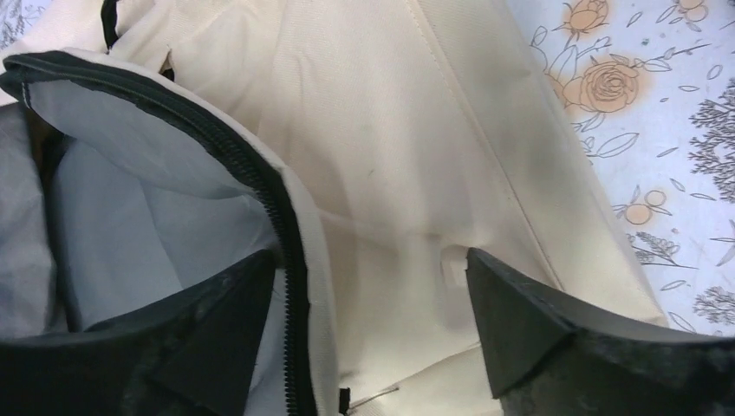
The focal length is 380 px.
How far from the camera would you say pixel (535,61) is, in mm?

roughly 187mm

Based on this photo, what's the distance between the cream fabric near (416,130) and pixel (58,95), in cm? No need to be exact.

roughly 16cm

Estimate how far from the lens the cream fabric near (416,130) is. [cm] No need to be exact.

roughly 18cm

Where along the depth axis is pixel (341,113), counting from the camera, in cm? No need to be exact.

roughly 18cm

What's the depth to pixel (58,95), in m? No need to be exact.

roughly 0.16m

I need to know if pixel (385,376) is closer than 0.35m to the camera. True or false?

true

